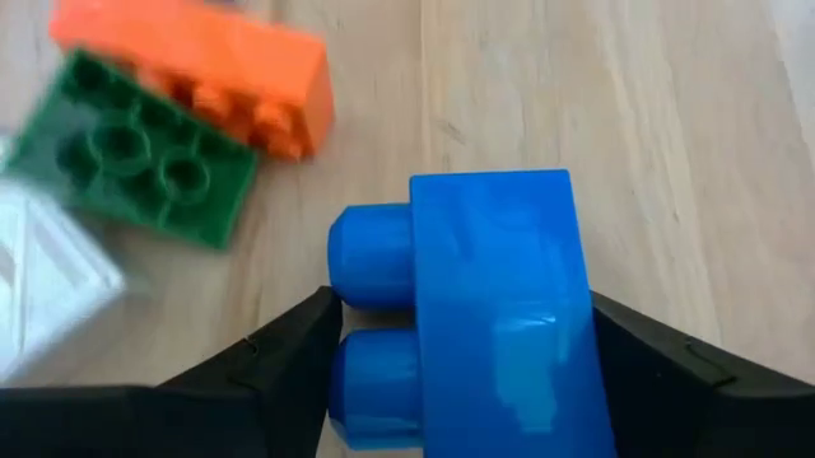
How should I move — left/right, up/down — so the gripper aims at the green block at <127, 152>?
Adjust 76 millimetres to the left and 39 millimetres up.

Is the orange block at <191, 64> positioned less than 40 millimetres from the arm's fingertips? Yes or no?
No.

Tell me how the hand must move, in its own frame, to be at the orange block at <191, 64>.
Measured from the fingertips in the gripper's own frame, the orange block at <191, 64> lies 62 millimetres to the left, 58 millimetres up and 8 millimetres forward.

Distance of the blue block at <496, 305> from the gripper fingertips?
Looks like 23 millimetres.

